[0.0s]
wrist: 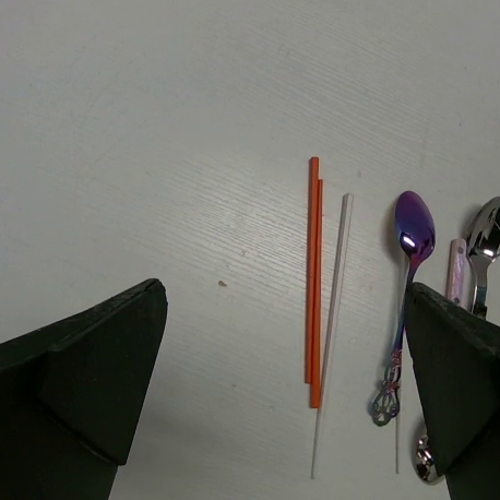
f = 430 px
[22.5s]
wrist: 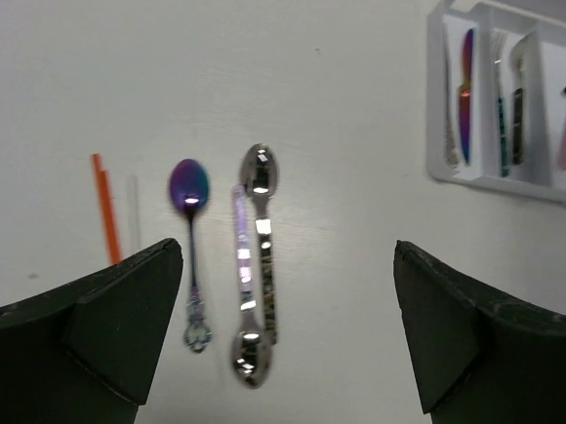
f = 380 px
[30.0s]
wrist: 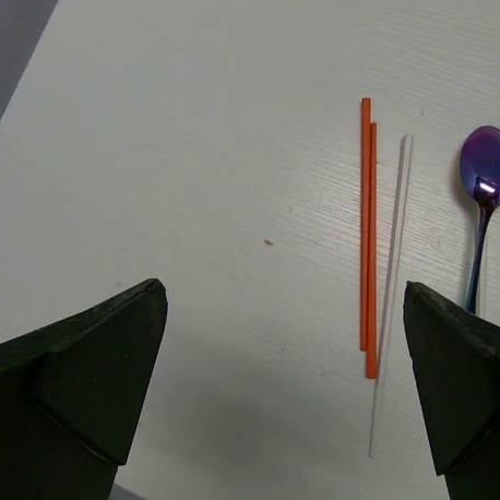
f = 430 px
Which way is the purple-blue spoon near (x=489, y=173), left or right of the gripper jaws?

right

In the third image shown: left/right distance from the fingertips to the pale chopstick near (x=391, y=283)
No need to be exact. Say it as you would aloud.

seven centimetres to the right

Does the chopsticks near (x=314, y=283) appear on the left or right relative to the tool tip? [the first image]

right

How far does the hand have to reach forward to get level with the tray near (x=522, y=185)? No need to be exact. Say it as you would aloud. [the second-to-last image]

twenty-five centimetres

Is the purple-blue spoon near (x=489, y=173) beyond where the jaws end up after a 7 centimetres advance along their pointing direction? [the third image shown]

yes

